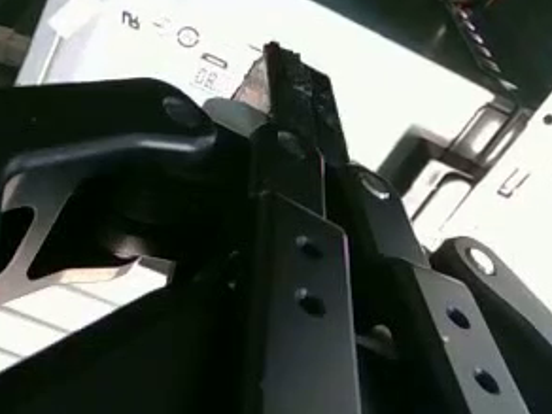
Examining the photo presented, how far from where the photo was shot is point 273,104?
5.53 inches

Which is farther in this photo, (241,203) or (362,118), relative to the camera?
(362,118)

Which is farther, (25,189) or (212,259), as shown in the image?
(212,259)

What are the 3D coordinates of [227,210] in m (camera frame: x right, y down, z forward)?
(-0.008, 0.000, 0.117)

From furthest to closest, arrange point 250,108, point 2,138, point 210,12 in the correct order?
1. point 210,12
2. point 250,108
3. point 2,138

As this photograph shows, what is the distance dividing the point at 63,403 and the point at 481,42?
230 millimetres

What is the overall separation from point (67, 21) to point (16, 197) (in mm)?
133

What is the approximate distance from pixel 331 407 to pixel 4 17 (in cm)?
27.5

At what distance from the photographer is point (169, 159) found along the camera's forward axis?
109mm

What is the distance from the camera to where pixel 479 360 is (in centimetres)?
9.2

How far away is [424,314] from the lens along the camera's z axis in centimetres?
9.6

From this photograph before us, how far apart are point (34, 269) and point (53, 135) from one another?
0.066 feet

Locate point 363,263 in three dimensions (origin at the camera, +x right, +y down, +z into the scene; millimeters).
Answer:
(13, 8, 112)

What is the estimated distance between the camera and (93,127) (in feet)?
0.334

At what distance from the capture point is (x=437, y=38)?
0.241m

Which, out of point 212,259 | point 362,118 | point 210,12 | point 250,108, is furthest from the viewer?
point 362,118

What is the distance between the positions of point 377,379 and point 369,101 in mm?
144

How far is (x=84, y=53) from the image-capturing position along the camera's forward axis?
0.217 meters

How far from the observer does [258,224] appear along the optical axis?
98 mm

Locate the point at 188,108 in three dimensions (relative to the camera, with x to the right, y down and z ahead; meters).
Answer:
(-0.014, -0.016, 0.118)

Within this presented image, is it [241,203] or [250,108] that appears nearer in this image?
[241,203]

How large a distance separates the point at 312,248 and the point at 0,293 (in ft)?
0.134

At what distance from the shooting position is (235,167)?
0.120 meters
